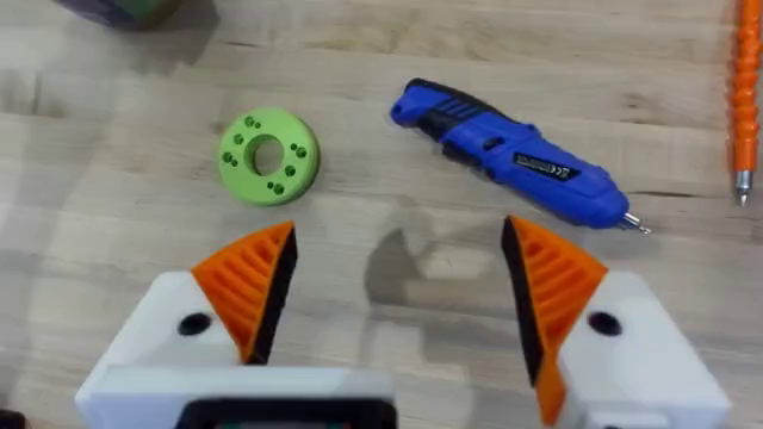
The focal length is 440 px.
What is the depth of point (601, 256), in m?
0.367
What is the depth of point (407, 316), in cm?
38.2
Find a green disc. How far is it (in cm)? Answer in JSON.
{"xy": [268, 155], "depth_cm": 40.7}
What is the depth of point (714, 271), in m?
0.356
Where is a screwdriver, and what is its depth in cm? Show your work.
Location: (513, 151)
Opposite edges: (403, 93), (640, 223)
Size in pixels = sqrt((640 - 403)^2 + (223 - 93)^2) = 270 px
Physical size ≈ 22.6 cm
Distance = focal length * physical size / size in pixels = 440 * 22.6 / 270 = 36.8 cm
